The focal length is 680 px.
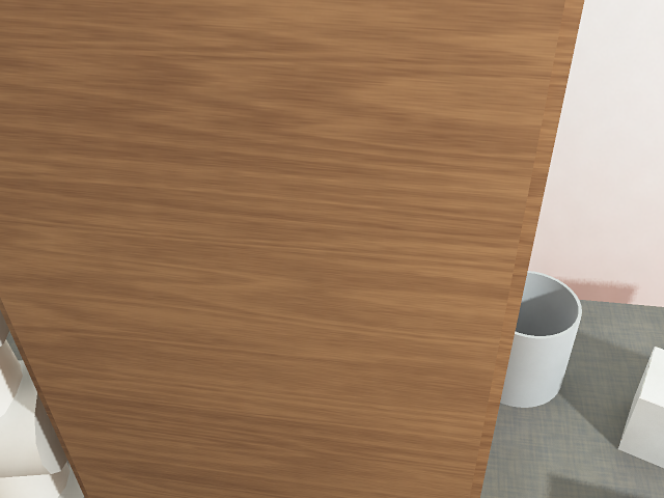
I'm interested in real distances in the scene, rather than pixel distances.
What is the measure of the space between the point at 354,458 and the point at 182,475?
0.417ft

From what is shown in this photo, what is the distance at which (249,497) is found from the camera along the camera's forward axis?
0.467m

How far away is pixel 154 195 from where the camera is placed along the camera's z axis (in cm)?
31.6

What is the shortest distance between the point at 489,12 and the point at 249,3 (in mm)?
87

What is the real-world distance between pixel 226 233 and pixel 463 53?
5.48 inches

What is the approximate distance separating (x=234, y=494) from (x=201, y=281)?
0.195m

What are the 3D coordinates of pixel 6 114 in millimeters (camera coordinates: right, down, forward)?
(-142, -59, 303)

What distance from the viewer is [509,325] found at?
1.086 feet

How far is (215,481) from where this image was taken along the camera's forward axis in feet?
1.516

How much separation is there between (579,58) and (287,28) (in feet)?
2.233

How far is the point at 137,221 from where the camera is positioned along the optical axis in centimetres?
32.8

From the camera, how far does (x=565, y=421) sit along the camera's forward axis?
62.4 centimetres

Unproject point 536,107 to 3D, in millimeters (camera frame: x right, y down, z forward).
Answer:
(78, -54, 255)

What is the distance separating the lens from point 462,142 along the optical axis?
0.270 metres

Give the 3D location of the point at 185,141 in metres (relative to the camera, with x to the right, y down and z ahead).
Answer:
(-0.063, -0.046, 0.294)

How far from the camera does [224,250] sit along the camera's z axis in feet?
1.081

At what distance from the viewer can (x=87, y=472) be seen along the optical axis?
0.483 metres
